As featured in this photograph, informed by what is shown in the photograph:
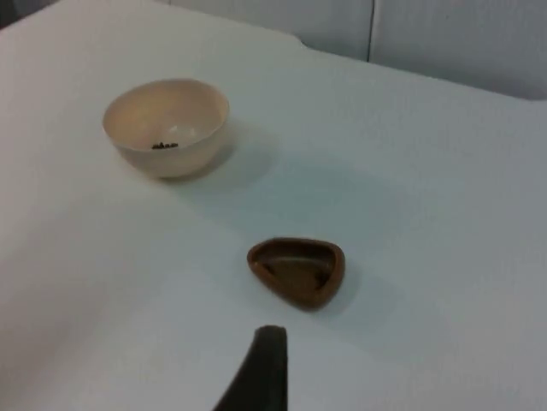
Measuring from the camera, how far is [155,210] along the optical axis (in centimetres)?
58.2

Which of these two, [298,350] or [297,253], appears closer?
[298,350]

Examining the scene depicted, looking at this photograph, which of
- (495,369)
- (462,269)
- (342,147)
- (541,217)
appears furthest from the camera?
(342,147)

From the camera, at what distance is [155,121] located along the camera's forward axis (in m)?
0.657

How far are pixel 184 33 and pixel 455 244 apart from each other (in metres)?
0.600

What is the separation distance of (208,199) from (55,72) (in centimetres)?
39.9

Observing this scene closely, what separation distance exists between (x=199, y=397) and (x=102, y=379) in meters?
0.084

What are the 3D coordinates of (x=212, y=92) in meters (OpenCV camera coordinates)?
(-0.073, -0.155, 0.633)

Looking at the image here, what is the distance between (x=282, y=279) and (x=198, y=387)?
0.413ft

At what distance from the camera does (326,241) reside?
21.14 inches

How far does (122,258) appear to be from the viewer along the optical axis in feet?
1.750

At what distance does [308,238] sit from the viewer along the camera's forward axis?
0.541 m

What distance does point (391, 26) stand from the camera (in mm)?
775

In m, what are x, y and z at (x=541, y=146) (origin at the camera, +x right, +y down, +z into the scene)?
(0.323, -0.088, 0.632)

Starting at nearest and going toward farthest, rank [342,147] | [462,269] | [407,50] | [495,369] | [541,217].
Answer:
[495,369], [462,269], [541,217], [342,147], [407,50]

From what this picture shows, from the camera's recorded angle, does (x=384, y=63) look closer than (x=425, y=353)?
No

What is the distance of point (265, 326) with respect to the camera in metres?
0.467

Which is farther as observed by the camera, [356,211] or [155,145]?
[155,145]

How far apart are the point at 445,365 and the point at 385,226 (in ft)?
0.537

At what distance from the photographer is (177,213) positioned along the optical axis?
57.6 cm

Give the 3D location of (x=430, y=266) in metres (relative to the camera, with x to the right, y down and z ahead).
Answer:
(0.153, 0.045, 0.507)

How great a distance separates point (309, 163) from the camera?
0.629 m

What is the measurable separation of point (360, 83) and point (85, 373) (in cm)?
53.2
